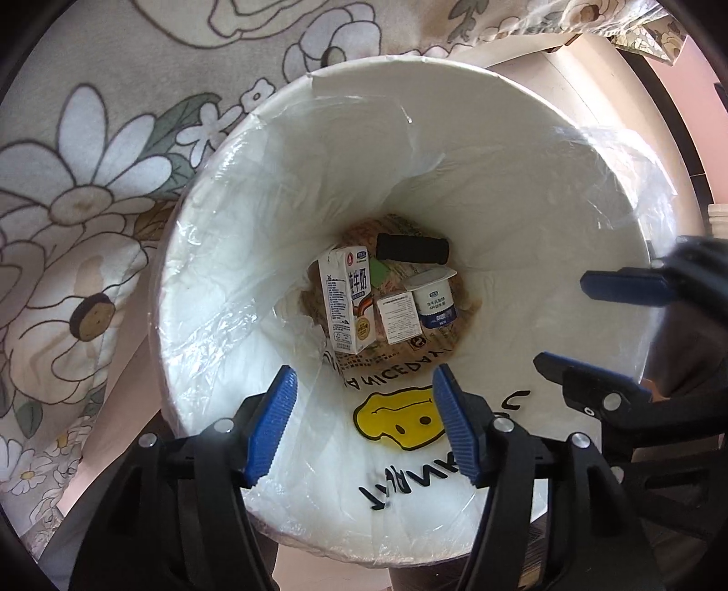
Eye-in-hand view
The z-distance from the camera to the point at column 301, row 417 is 17 cm.
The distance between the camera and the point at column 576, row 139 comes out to 8 cm.
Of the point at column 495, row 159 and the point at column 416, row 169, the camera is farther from the point at column 416, row 169.
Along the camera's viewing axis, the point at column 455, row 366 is 30 cm out.
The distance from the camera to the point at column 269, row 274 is 16 cm.
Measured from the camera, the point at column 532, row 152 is 11 cm away.
